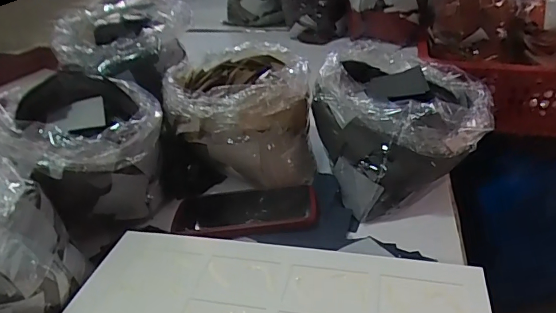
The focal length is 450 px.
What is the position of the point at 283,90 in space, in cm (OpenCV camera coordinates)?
(0.7, -8.4, 57.1)

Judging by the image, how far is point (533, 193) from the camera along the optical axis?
1033mm

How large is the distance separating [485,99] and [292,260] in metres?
0.312

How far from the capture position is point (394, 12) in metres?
1.037

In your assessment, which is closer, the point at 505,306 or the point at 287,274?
the point at 287,274

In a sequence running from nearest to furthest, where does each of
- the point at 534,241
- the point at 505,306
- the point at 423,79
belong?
the point at 423,79
the point at 534,241
the point at 505,306

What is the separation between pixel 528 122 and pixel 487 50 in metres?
0.177

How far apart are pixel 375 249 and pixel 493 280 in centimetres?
85.4

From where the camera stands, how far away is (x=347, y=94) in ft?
1.798

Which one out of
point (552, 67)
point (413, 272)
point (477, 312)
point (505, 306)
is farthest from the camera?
point (505, 306)

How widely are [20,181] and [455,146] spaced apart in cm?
44.8

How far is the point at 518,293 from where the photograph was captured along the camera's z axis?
122.4cm

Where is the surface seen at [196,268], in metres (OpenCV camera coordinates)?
(-0.078, 0.107, 0.427)

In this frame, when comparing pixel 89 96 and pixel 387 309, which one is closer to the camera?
pixel 387 309

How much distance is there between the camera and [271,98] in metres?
0.570

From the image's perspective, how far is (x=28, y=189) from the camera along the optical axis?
411mm

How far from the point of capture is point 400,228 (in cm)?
51.9

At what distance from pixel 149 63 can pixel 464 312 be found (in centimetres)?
56.0

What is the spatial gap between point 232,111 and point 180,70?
0.163 metres

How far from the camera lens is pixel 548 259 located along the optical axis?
116.8 centimetres

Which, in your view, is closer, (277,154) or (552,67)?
(277,154)

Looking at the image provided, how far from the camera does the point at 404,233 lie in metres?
0.510

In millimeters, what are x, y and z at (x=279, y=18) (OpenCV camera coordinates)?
(5, -410, 1323)
